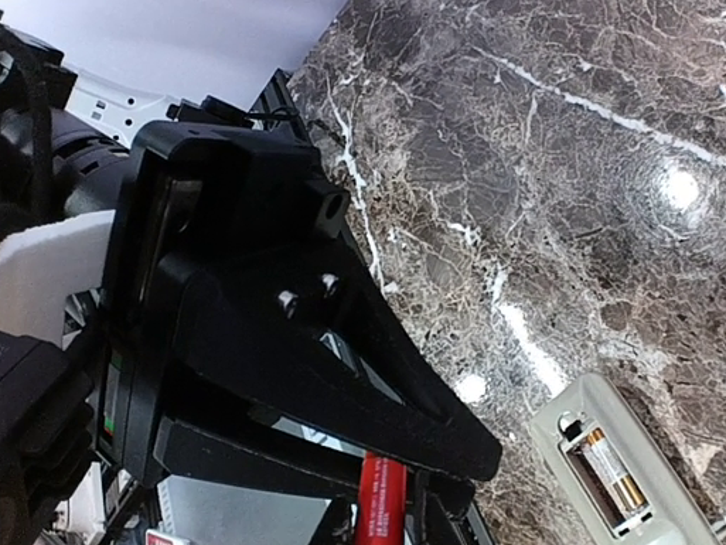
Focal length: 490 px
1. What's the depth of the spot at pixel 377,176 in this frame?
[A] 63.1 centimeters
[B] 40.0 centimeters
[C] 25.4 centimeters
B
2. What is the distance between the camera and the spot at pixel 348,64?
[A] 83.0 centimeters
[B] 48.7 centimeters
B
3. Estimate the camera's range to the spot at pixel 644,280.
[A] 21.5 centimeters
[B] 79.0 centimeters
[C] 41.3 centimeters
A
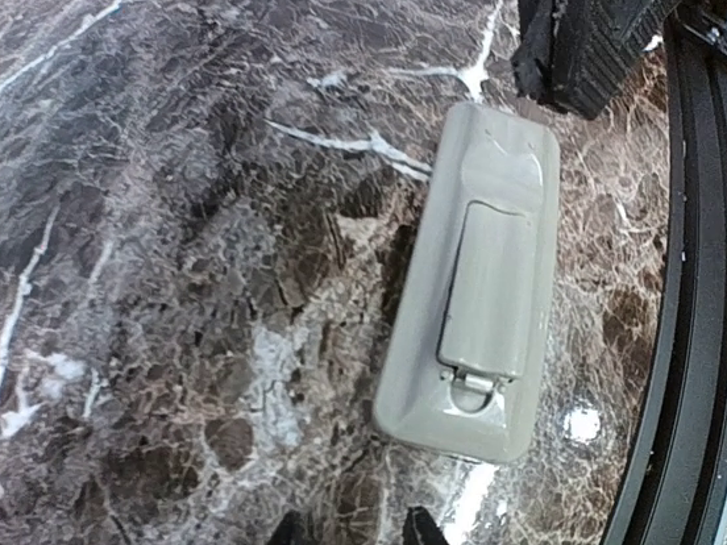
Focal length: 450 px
4. What's the depth of the spot at pixel 470,402 in this frame?
[A] 23.8 centimeters
[B] 11.8 centimeters
B
5. What is the distance between the camera and the spot at pixel 512,436?
[A] 5.4 centimeters
[B] 11.7 centimeters
[C] 54.8 centimeters
[D] 25.3 centimeters
B
6. Estimate the camera's range to the spot at pixel 674,273.
[A] 32.5 centimeters
[B] 16.7 centimeters
B
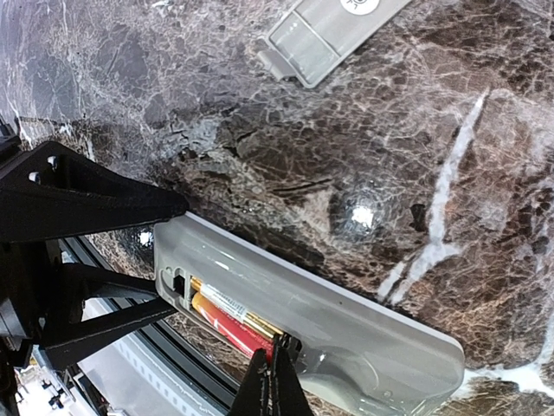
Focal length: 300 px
7. What's the depth of the spot at pixel 338,59 in this frame?
[A] 7.5 centimeters
[B] 14.4 centimeters
[C] 27.8 centimeters
A
8. What is the distance between the camera and the spot at pixel 382,357?
[A] 13.9 centimeters
[B] 40.9 centimeters
[C] 8.1 centimeters
[D] 23.9 centimeters
C
9. Estimate the camera's range to the spot at pixel 138,50.
[A] 34.5 centimeters
[B] 20.2 centimeters
[C] 6.9 centimeters
[D] 11.8 centimeters
D
